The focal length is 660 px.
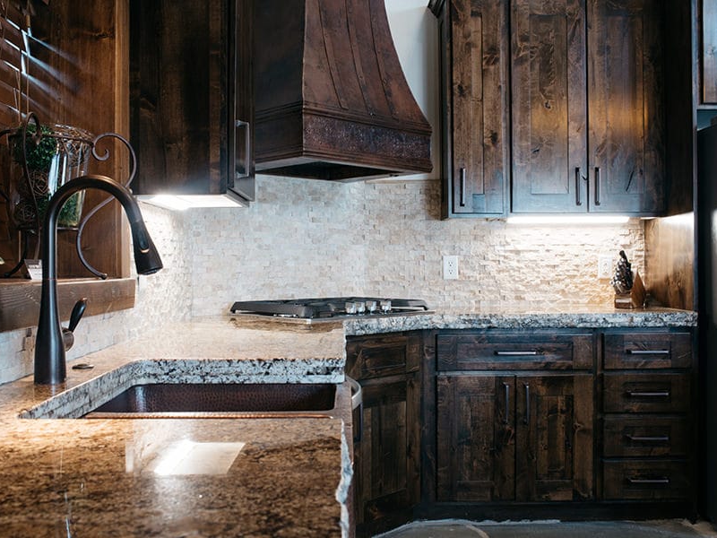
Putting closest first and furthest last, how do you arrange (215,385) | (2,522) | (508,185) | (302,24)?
(2,522), (215,385), (302,24), (508,185)

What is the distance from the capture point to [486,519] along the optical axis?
282 centimetres

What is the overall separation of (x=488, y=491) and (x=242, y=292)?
4.69ft

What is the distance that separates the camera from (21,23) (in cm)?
183

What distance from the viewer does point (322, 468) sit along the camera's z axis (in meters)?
0.75

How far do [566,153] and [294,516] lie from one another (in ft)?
9.21

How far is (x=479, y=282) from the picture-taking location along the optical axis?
338 centimetres

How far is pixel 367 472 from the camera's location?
2.55 metres

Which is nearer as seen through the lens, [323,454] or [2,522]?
[2,522]

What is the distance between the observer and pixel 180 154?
207cm

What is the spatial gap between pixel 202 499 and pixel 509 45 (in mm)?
2881

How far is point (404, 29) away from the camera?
336cm

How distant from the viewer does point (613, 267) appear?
11.1 feet

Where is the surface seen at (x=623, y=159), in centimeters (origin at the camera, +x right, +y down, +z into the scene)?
(124, -51, 310)

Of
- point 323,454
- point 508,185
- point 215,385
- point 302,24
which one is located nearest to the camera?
point 323,454

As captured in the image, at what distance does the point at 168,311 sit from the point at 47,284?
1.35 m

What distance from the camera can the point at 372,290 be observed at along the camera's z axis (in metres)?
3.37

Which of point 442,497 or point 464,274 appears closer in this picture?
point 442,497

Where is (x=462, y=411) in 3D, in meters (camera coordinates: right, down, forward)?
(0.44, 0.60, 2.79)

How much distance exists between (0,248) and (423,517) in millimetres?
1979

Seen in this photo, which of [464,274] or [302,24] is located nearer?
[302,24]

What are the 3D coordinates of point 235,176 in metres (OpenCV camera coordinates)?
(-0.40, -0.30, 2.11)

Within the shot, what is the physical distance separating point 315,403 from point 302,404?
3 cm
